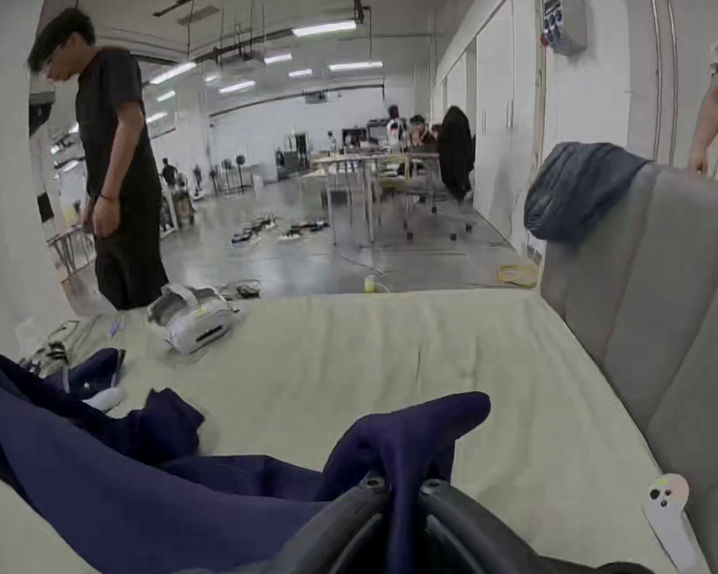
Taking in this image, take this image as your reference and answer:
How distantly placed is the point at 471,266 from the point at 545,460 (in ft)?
6.491

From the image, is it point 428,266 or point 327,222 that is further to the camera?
point 327,222

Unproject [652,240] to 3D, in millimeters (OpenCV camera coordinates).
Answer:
(398, -84, 291)

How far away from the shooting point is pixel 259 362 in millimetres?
582

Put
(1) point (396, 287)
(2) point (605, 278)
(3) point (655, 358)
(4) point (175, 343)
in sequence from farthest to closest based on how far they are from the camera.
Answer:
1. (1) point (396, 287)
2. (4) point (175, 343)
3. (2) point (605, 278)
4. (3) point (655, 358)

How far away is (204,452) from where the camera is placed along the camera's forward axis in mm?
388

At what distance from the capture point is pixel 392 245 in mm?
2694

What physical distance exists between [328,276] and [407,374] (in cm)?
176.5

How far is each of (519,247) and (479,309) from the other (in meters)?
1.945

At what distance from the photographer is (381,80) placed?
4.933 m

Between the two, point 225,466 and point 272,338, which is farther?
point 272,338

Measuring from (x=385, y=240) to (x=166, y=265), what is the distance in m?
2.476

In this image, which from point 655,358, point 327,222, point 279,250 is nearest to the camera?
point 655,358

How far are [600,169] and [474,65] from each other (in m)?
4.196

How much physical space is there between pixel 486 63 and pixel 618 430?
12.424 ft

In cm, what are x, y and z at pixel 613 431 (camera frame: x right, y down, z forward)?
(38.1, 20.9, 31.7)

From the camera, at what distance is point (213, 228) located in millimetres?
4410

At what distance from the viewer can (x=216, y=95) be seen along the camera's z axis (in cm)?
520.9

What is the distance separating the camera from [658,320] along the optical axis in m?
0.279

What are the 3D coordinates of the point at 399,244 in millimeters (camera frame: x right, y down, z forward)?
(348, -381, 2709)

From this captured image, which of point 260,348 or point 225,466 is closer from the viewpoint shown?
point 225,466

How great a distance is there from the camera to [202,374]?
1.841ft

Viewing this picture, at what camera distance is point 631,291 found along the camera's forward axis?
1.124 ft
